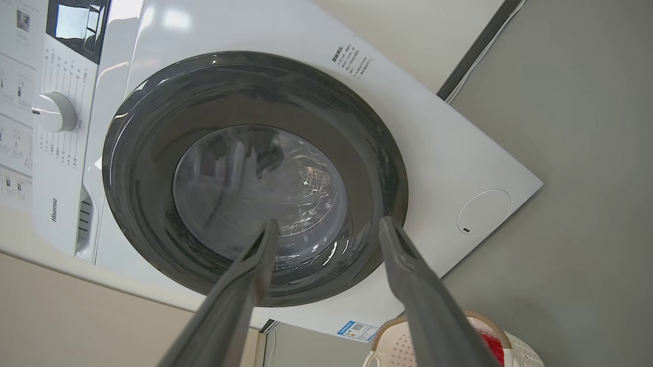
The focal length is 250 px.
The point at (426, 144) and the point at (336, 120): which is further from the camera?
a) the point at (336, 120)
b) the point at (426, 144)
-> b
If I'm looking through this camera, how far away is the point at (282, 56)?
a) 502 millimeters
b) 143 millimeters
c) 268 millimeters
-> c
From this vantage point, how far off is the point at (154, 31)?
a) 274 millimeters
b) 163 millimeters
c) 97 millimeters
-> a
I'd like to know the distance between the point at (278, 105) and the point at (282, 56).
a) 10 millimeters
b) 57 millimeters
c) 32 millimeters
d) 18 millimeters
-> b
